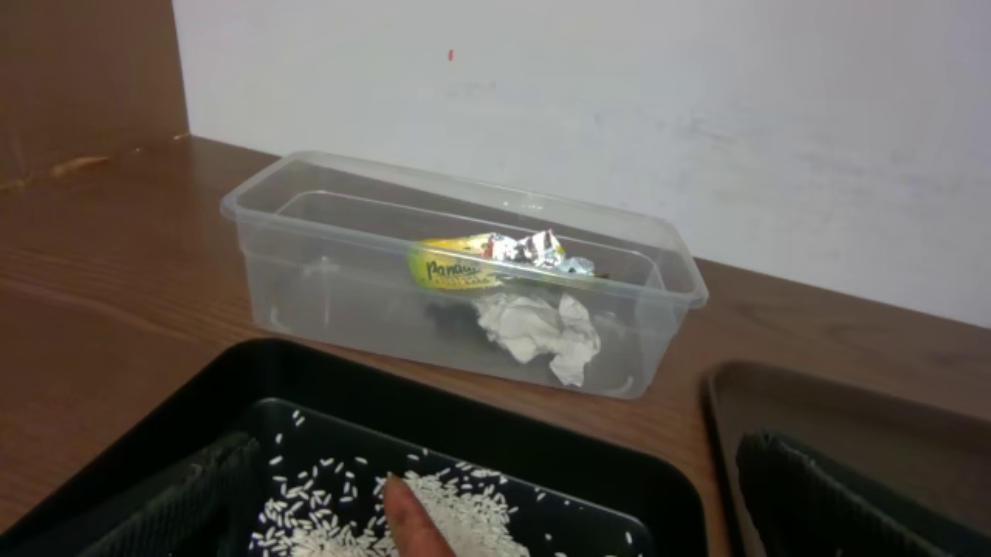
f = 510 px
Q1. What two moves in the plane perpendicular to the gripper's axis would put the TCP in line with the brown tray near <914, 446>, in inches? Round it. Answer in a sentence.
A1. The in-plane displacement from the gripper axis to the brown tray near <914, 446> amounts to 12 inches to the right and 8 inches down.

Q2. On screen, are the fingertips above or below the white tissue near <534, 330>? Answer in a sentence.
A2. The fingertips appear below the white tissue near <534, 330> in the photo.

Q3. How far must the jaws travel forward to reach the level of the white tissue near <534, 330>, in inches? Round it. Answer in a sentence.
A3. Only counting the approach direction, the white tissue near <534, 330> is forward of the fingertip plane by 8 inches.

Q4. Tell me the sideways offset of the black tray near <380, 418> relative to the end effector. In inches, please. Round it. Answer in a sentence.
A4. The side-to-side move that centers the gripper on the black tray near <380, 418> is 3 inches to the left.

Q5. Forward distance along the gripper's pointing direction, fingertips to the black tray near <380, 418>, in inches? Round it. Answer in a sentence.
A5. Looking down the gripper's axis, the fingertips are behind the black tray near <380, 418> by 6 inches.

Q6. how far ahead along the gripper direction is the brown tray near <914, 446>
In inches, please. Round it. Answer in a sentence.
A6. The axial distance from the jaws to the brown tray near <914, 446> is 8 inches.

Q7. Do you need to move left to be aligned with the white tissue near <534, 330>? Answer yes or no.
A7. no

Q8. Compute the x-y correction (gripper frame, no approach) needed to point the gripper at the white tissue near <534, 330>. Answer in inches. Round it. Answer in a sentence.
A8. The sideways and vertical offset from the gripper's axis to the white tissue near <534, 330> is 1 inch to the right and 4 inches down.

